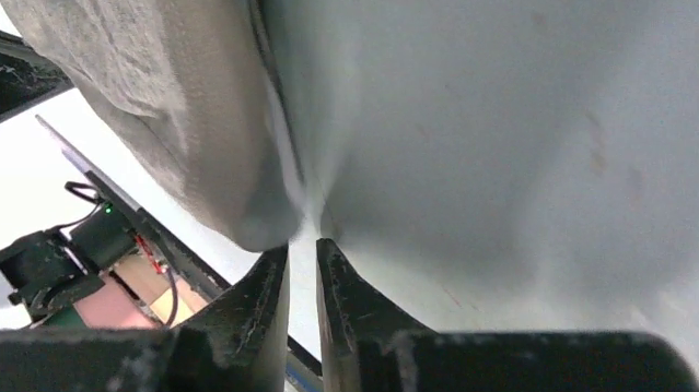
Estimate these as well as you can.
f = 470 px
(1) Give the distance from the end effector fingertips to the grey cloth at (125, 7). (Unit: centimeters) Tell me briefly.
Solution: About 8.4 centimeters.
